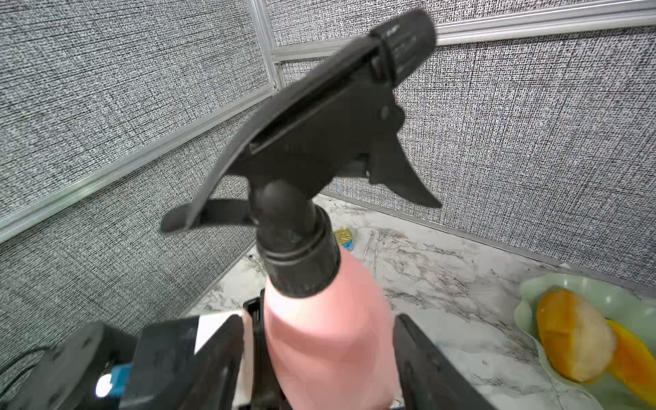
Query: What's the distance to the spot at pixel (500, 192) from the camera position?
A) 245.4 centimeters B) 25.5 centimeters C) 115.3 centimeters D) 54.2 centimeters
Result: D
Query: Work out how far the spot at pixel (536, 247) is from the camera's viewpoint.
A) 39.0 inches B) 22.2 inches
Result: B
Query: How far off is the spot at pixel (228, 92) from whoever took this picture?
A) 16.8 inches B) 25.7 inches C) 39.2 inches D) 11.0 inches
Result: B
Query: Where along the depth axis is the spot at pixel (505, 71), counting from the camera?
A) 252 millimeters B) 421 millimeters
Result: B
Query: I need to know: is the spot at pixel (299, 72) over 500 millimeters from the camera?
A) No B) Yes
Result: B
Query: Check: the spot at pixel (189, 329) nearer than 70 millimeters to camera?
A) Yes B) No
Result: B
